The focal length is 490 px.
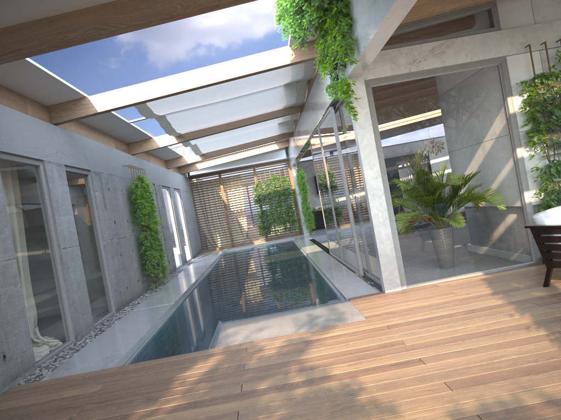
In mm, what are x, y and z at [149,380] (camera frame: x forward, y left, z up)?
(4252, 1148, -1498)

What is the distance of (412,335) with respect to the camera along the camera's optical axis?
4.19 meters

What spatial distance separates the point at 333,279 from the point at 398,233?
81.6 inches

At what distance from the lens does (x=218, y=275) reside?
11.6m

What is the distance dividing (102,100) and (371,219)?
4.30 m

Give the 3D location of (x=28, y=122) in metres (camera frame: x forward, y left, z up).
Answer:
(6.25, 3.25, 1.12)

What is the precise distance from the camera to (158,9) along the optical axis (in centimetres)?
461

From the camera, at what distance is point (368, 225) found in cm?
677

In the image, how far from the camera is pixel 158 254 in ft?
34.9

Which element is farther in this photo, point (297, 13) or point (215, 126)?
point (215, 126)

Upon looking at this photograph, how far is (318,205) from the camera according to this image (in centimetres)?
2126

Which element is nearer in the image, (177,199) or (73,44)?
(73,44)

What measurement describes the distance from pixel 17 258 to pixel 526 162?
6.24 meters

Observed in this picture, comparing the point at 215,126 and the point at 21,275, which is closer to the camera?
the point at 21,275

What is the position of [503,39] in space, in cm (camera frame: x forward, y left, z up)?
(607, -278, 214)

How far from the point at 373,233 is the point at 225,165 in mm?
13905

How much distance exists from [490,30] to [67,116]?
5941 mm

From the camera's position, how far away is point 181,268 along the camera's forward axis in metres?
14.3

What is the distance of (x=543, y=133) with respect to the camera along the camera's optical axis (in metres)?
5.97

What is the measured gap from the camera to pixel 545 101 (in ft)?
19.6

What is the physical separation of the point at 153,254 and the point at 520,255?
716 centimetres

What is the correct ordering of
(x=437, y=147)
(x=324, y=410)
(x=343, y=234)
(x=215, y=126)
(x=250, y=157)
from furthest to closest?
1. (x=250, y=157)
2. (x=215, y=126)
3. (x=343, y=234)
4. (x=437, y=147)
5. (x=324, y=410)

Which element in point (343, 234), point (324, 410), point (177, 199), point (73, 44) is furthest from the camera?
point (177, 199)
